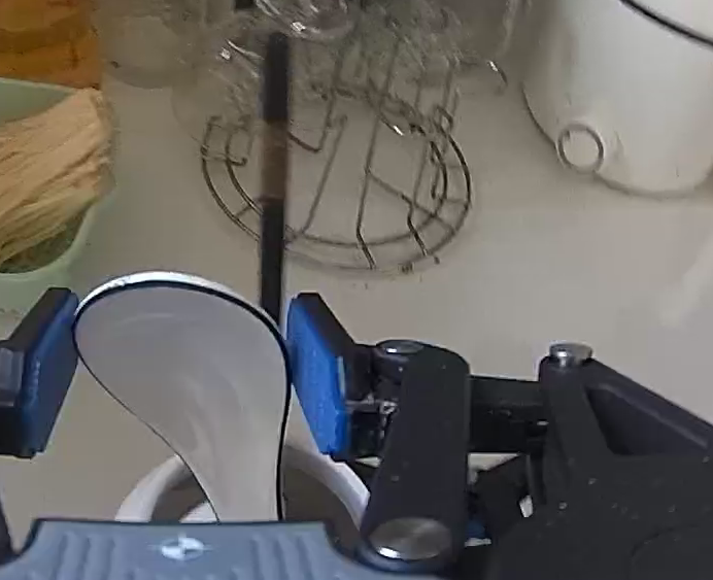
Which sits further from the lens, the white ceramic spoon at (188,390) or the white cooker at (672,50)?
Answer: white cooker
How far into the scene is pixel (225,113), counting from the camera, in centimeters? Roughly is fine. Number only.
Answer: 48
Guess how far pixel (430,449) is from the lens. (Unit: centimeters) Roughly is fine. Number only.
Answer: 8
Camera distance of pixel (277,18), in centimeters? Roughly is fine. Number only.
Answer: 37
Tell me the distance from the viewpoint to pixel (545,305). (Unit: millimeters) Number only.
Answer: 441
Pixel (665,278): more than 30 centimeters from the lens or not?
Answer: yes
